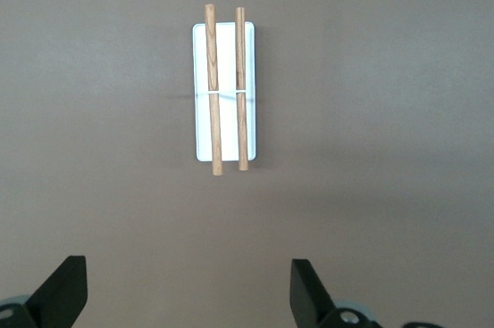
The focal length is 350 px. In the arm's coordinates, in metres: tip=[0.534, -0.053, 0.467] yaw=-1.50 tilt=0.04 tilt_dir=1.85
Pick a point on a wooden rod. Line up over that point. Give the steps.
Wooden rod: at (209, 10)
Spot straight below the gripper: (214, 168)
Offset right in the image ≈ -0.001 m
Offset up in the image ≈ 0.222 m
Image right, in the arm's axes = (cos(yaw), sin(yaw)) = (cos(-1.50), sin(-1.50)) = (0.071, -0.997)
Image up, in the arm's axes = (-sin(yaw), cos(yaw)) = (0.997, 0.071)
Move = offset right × image right + offset up × image up = -0.001 × (0.071, -0.997) + 0.222 × (0.997, 0.071) = (0.221, 0.017) m
New position = tip + move = (0.534, -0.053) + (0.221, 0.017) = (0.755, -0.036) m
Length of the move = √(0.221² + 0.017²) = 0.222 m
Lined up already (within 0.02 m)? 0.222 ≥ 0.02, so no
